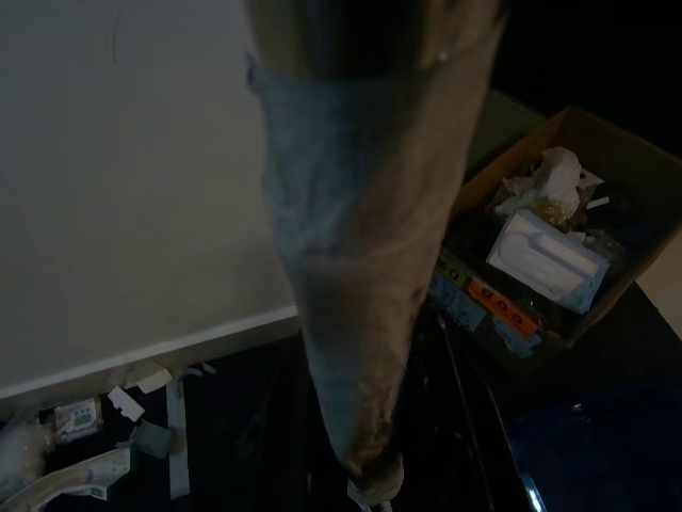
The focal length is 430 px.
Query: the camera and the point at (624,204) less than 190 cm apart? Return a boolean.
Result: true
